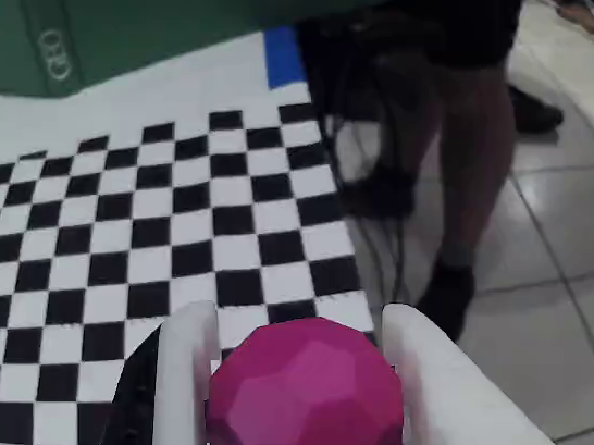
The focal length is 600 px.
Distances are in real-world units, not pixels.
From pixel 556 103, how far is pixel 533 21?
0.611 metres

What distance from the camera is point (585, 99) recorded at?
5.237ft

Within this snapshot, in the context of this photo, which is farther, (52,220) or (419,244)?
(419,244)

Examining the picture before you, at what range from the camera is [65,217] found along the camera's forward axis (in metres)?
0.285

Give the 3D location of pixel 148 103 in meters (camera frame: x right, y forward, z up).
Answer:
(-0.093, 0.355, 0.073)

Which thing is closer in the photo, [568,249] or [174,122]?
[174,122]

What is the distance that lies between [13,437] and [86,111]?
0.734 ft

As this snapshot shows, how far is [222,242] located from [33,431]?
0.406 ft

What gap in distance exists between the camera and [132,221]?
0.920ft

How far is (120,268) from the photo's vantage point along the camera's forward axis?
0.851 feet

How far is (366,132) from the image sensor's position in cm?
146.6

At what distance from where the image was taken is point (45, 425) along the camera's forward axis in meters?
0.202

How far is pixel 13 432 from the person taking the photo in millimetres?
198

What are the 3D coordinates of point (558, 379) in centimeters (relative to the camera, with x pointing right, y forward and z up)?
(46.6, 95.0, -28.4)

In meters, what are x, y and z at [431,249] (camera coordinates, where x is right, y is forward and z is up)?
(0.270, 1.183, -0.055)

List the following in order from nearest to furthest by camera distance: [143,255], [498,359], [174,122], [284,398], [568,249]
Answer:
[284,398]
[143,255]
[174,122]
[498,359]
[568,249]

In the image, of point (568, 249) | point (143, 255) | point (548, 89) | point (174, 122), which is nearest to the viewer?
point (143, 255)

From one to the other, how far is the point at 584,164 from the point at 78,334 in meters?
1.423

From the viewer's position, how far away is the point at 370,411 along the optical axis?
0.291 ft

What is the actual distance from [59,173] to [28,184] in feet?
0.066

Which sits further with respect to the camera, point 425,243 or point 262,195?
point 425,243

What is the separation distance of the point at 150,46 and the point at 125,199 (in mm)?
141

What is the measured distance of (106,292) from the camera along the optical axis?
0.250m
